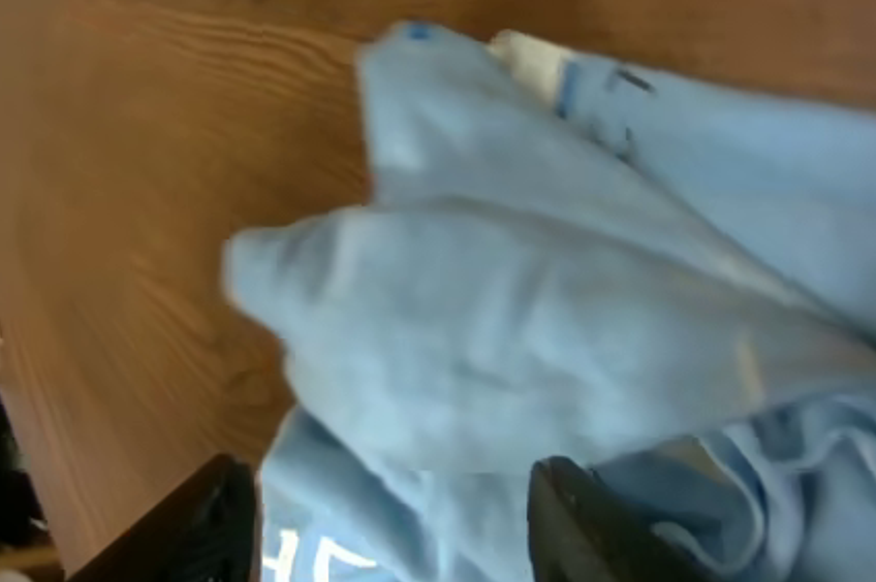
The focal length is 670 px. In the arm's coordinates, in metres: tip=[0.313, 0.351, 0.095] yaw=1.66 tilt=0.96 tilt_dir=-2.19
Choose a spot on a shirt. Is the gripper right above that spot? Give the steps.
Shirt: at (560, 292)
Spot straight below the gripper: (639, 438)
Offset right in the picture: about 0.000 m
Offset up in the picture: about 0.030 m
Picture right, in the arm's axes = (cos(yaw), sin(yaw)) = (cos(1.66), sin(1.66)) = (-0.089, 0.996)
Picture up, in the arm's axes = (-sin(yaw), cos(yaw)) = (-0.996, -0.089)
Move = offset right * picture right + offset up * picture up = 0.000 * (-0.089, 0.996) + 0.030 * (-0.996, -0.089) = (-0.030, -0.003) m
Goal = tip + move = (0.313, 0.351) + (-0.030, -0.003) = (0.283, 0.348) m
Distance to move = sqrt((-0.030)^2 + (-0.003)^2) = 0.030 m
Lined up (within 0.02 m)? 0.030 >= 0.02, so no
